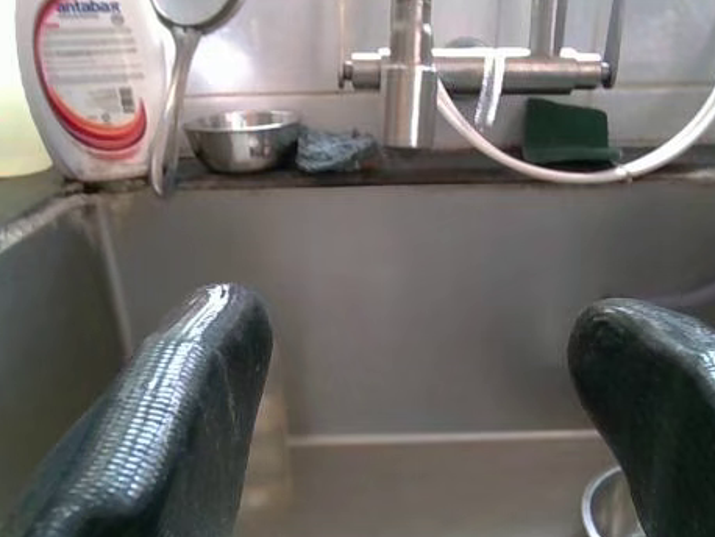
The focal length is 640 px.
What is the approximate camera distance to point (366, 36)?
18.03 inches

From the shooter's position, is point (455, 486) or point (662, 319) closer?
point (662, 319)

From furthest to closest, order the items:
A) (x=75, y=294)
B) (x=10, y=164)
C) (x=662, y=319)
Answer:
1. (x=10, y=164)
2. (x=75, y=294)
3. (x=662, y=319)

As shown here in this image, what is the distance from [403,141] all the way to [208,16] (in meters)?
0.261

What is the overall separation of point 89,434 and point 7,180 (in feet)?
1.507

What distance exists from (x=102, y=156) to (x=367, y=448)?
300mm

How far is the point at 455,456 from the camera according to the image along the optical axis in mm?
500

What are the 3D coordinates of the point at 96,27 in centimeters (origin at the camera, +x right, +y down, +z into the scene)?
(-16.9, -15.6, 41.4)

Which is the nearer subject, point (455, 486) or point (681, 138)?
point (681, 138)

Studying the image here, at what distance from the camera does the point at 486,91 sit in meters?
0.393

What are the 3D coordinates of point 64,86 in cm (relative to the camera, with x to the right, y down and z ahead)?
(-19.3, -12.0, 42.3)

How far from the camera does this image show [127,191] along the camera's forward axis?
17.63 inches

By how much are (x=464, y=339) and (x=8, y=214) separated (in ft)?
1.053

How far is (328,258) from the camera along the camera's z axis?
1.507 ft

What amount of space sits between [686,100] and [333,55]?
269 mm

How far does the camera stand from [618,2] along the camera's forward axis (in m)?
0.423

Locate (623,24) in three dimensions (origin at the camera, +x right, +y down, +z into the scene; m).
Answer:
(0.191, -0.176, 0.441)

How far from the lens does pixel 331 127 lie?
478 mm

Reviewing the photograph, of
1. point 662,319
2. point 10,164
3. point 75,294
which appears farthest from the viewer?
point 10,164

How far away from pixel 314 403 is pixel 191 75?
10.57 inches

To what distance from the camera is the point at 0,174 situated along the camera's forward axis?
46.2 centimetres

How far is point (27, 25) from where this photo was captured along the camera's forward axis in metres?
0.413

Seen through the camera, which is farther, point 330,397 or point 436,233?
point 330,397
